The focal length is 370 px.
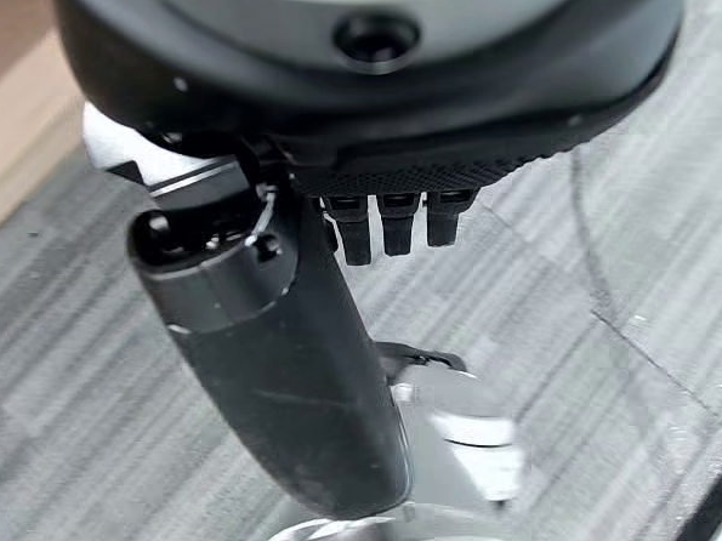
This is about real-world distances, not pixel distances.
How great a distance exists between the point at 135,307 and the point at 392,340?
1.220ft

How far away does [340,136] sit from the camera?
0.177ft

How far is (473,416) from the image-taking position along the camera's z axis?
0.986ft

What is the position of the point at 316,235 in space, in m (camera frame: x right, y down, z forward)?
(-0.010, -0.008, 0.081)

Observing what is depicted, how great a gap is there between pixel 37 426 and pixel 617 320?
0.857m

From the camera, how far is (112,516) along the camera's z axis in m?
0.478

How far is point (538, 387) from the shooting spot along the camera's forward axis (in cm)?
54.9

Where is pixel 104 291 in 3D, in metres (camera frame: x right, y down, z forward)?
(-0.364, 0.030, 0.517)

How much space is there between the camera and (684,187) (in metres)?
0.619

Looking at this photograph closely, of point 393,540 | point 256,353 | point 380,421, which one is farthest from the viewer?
point 393,540

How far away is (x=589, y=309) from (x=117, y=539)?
75.1 cm

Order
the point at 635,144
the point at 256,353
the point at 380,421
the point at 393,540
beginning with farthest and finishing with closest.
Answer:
the point at 635,144 → the point at 393,540 → the point at 380,421 → the point at 256,353

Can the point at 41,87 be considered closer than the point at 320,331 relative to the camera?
No

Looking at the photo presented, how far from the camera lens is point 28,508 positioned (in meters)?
0.471

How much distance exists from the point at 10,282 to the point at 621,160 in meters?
0.948

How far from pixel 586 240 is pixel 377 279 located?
339mm

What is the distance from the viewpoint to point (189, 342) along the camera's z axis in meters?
0.074

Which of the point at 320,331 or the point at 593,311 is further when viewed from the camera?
the point at 593,311

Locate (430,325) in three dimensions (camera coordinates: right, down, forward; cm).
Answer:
(10.3, 8.3, 54.5)

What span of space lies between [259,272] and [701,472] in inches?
31.30

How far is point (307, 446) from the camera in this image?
0.312ft

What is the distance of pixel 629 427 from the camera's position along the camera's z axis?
55.5 cm
